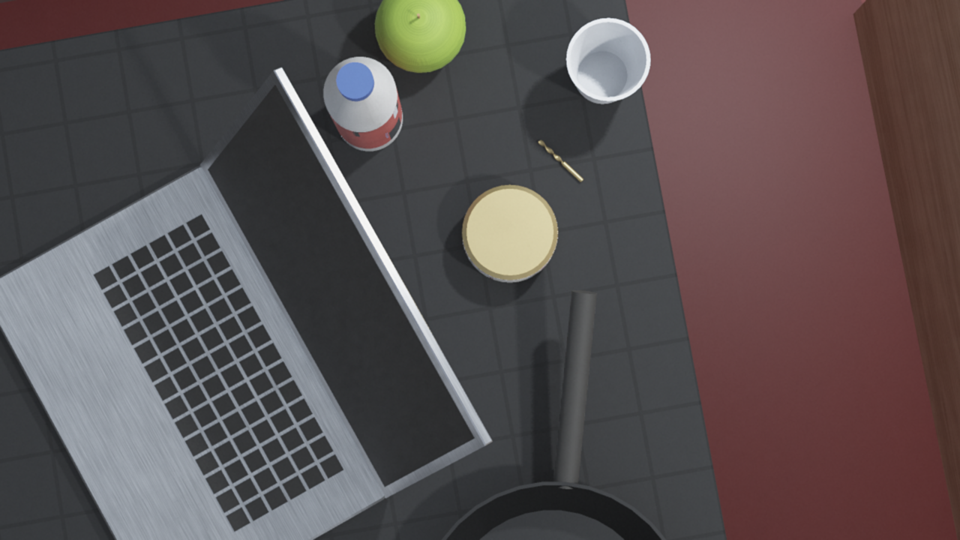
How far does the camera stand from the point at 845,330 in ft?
7.129

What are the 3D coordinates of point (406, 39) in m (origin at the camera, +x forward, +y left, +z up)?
(1.522, 0.065, 0.202)

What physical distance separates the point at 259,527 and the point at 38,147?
40.0 centimetres

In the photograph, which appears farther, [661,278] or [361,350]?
[661,278]

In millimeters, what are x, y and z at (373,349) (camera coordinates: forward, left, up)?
(1450, 88, -67)

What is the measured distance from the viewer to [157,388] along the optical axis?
155.4 cm

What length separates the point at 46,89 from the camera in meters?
1.590

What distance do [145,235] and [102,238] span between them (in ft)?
0.126

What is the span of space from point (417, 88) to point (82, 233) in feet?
1.082

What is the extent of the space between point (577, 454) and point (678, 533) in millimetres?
126

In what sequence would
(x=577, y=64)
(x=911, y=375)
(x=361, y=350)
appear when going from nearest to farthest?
(x=361, y=350)
(x=577, y=64)
(x=911, y=375)

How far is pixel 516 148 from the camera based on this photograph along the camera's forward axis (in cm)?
158.5

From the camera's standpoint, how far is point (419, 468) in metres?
1.472

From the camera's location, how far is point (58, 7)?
220.7 centimetres

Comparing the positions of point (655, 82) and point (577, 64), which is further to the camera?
point (655, 82)

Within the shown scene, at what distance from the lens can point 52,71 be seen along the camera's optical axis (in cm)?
159.1

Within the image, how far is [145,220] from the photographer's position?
1.568 meters
